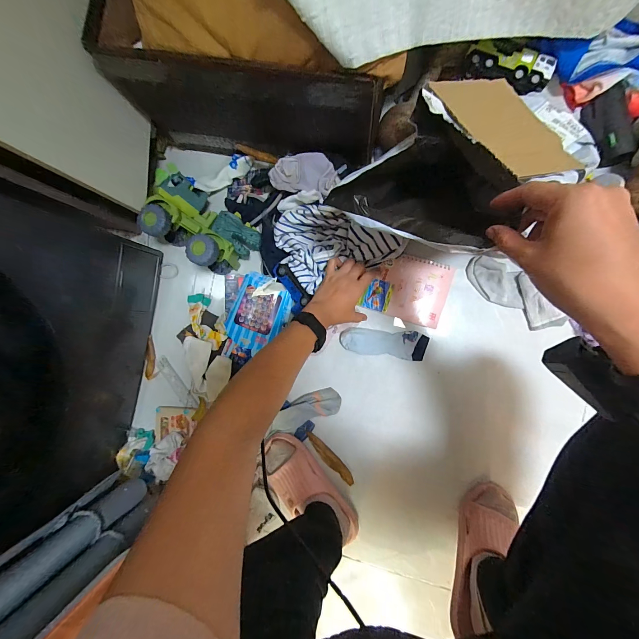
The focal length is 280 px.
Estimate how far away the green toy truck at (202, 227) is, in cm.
58.3
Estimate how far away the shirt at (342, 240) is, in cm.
56.9
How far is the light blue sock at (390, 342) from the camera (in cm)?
58.6
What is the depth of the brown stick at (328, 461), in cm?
60.1
